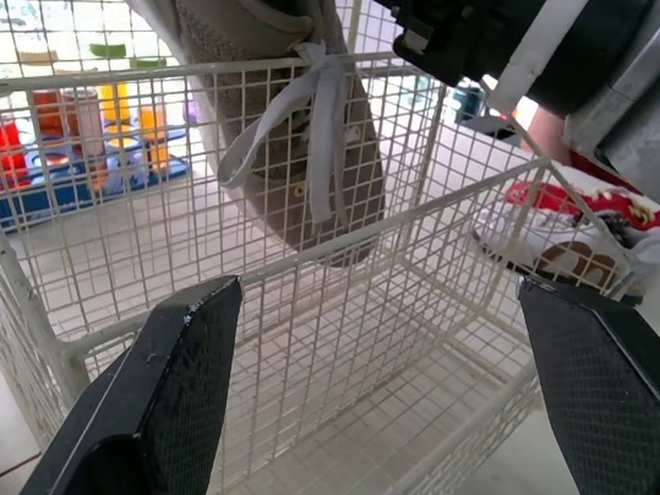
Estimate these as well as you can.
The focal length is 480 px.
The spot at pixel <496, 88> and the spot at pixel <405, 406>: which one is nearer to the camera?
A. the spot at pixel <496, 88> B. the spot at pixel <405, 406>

A. the spot at pixel <496, 88>

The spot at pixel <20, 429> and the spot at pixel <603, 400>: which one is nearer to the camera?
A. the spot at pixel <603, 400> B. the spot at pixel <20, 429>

A. the spot at pixel <603, 400>

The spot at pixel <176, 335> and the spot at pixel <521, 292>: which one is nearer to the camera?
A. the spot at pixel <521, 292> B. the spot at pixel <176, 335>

B. the spot at pixel <176, 335>

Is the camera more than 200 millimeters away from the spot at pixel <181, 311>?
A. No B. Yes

A. No

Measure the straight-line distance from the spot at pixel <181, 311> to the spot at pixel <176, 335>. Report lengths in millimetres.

6 millimeters

